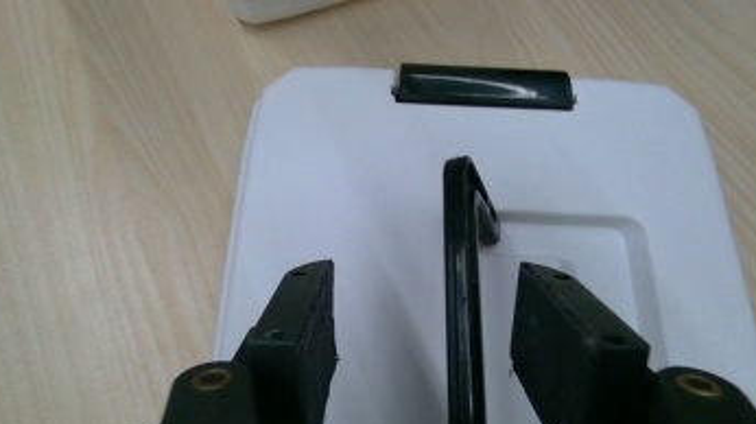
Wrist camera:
**Length of the black latch (longest side) in inches?**
Around 2.6 inches long.

**please estimate depth for the black latch
I need it in inches.**
It's roughly 7.2 inches from the lens.

